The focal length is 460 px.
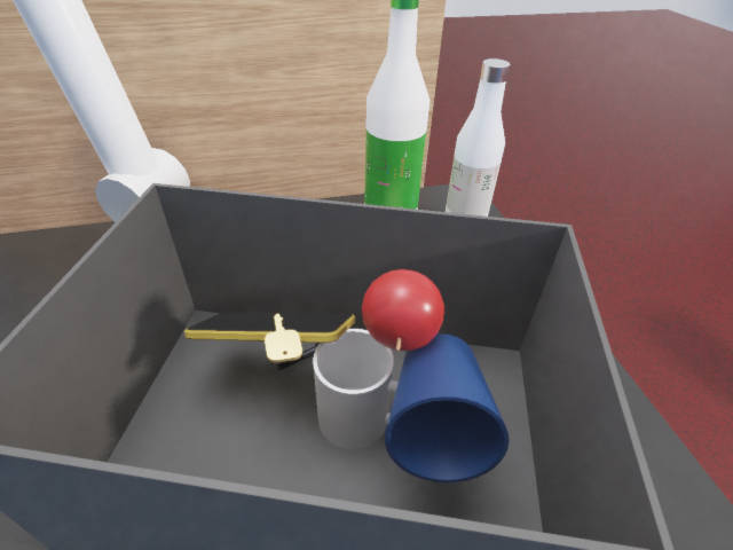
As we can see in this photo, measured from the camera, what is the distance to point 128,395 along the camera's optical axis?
42.5 cm

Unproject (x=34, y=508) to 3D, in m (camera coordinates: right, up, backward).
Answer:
(-0.207, -0.145, -0.288)

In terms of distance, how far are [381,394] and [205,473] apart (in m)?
0.17

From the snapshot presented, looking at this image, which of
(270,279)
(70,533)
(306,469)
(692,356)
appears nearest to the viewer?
(70,533)

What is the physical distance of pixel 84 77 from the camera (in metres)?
0.43

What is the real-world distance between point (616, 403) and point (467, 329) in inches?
9.00

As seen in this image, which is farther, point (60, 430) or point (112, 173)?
point (112, 173)

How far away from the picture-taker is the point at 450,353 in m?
0.33

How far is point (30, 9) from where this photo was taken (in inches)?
15.54

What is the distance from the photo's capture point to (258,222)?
440mm

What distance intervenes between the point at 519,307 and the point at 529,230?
3.73 inches

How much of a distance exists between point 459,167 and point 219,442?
421mm

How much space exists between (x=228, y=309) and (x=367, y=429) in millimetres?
227

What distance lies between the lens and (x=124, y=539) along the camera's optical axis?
30.4 cm

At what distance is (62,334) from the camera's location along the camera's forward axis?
334 millimetres

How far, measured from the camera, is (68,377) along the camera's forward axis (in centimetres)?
34.4

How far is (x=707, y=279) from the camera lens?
1.78 m

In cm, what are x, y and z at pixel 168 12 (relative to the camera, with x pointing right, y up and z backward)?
(-31.4, 41.7, -73.4)

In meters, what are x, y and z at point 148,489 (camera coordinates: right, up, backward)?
(-0.113, -0.111, -0.239)

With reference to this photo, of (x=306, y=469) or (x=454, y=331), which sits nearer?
(x=306, y=469)

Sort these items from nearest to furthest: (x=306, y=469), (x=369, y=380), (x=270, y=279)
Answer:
(x=306, y=469) → (x=369, y=380) → (x=270, y=279)

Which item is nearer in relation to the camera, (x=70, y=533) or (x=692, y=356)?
(x=70, y=533)

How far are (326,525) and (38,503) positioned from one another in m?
0.18
